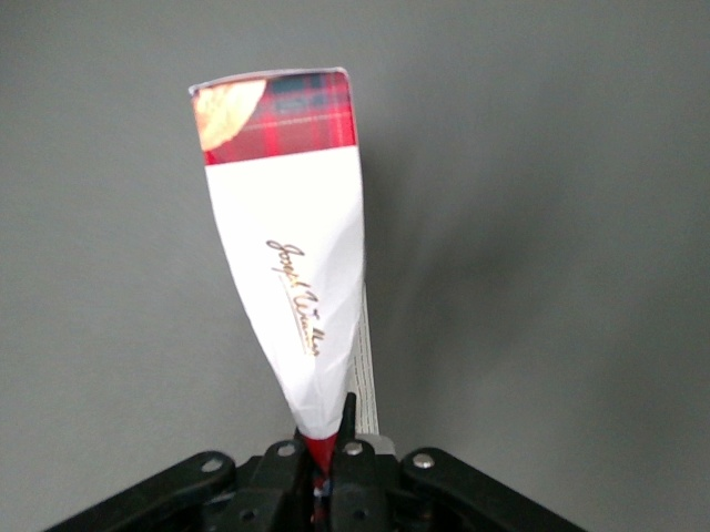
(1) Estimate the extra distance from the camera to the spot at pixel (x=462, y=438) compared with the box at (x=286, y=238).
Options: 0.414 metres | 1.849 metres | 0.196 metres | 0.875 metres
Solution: 0.196 metres
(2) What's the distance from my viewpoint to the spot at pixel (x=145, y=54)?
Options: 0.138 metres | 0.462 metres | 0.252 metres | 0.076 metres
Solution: 0.252 metres
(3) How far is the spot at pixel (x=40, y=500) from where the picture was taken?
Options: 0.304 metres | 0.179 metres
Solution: 0.304 metres
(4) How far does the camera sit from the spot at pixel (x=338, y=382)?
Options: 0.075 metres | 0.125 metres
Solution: 0.125 metres
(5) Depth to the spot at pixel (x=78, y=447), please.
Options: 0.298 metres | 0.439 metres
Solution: 0.298 metres
